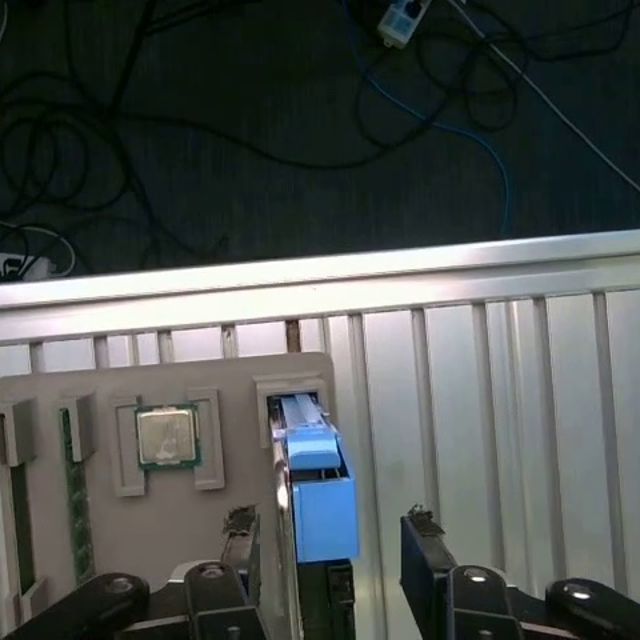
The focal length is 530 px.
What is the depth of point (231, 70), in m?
1.13
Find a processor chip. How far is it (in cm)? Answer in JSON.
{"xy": [167, 430], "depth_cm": 30.5}
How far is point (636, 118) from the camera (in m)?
1.18
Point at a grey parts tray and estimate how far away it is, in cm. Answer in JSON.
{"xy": [87, 514], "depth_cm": 31.3}
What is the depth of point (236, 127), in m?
1.13
